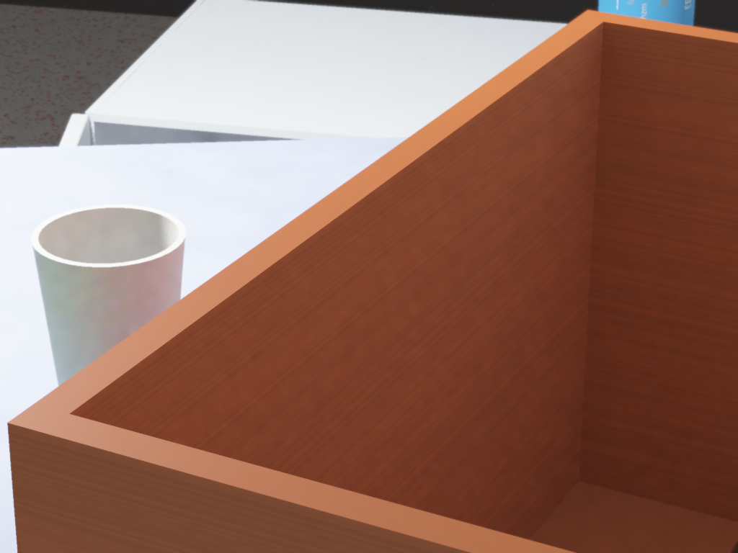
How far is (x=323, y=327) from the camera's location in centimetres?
68.1

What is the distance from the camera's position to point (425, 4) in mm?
4160

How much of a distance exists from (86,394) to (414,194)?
194mm

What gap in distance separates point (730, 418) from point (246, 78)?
0.962 metres

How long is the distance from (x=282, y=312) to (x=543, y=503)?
29.1 cm

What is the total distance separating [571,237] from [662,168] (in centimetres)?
4.7

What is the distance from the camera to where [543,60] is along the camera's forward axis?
2.669 feet

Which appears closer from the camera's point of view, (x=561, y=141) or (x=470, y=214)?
(x=470, y=214)

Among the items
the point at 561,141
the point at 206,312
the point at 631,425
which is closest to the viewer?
the point at 206,312

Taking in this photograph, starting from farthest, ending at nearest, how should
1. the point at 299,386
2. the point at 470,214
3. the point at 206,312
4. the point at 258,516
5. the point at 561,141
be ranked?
1. the point at 561,141
2. the point at 470,214
3. the point at 299,386
4. the point at 206,312
5. the point at 258,516

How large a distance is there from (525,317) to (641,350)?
8.4cm

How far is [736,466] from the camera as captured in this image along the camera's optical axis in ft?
2.976

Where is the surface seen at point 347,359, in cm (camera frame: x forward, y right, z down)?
(70.2, -0.7, 2.8)

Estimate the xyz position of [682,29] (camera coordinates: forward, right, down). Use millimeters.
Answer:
(848, 126, -100)

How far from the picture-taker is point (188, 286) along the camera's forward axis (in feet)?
3.744

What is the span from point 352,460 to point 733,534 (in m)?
0.252

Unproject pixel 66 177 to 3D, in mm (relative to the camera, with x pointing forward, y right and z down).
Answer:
(1282, -185, -60)

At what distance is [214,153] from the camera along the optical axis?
1.318 m

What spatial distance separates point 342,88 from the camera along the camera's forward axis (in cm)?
177.5

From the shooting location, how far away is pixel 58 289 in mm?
932

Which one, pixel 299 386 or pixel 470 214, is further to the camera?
pixel 470 214

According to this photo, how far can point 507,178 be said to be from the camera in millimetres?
798
